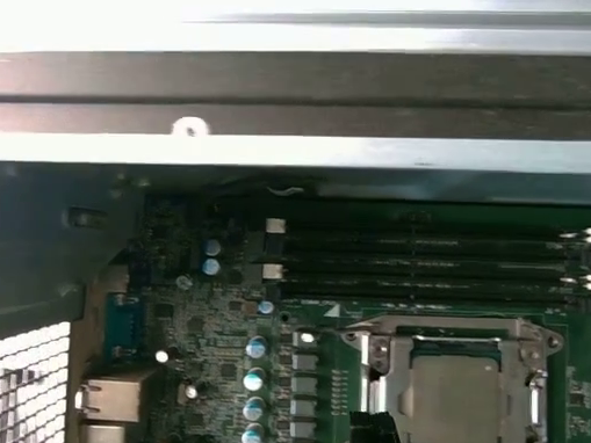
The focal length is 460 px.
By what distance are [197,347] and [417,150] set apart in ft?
0.592

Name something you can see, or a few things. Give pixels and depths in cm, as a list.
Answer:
- cpu cover [469,339]: 20.9 cm

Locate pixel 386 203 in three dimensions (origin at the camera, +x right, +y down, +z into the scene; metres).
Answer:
(0.044, -0.009, 0.220)

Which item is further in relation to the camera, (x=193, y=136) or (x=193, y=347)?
(x=193, y=347)

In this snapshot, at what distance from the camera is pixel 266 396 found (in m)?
0.219

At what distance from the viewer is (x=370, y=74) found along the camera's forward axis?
72 millimetres

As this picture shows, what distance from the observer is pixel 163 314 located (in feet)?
0.741

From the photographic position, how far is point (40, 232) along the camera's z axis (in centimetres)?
12.9

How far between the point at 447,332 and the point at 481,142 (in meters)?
0.159

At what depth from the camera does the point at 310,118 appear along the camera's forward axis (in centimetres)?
7.4

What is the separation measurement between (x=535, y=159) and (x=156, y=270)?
0.632ft

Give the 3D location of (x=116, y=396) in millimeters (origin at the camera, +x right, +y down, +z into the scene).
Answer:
(-75, 74, 196)

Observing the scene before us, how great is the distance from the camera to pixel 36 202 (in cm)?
12.4

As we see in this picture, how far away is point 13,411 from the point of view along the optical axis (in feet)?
0.529

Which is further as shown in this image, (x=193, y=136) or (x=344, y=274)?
(x=344, y=274)

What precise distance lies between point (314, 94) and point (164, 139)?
0.084 ft

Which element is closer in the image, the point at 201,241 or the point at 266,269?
the point at 266,269

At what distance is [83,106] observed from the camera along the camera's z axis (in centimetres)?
7.7
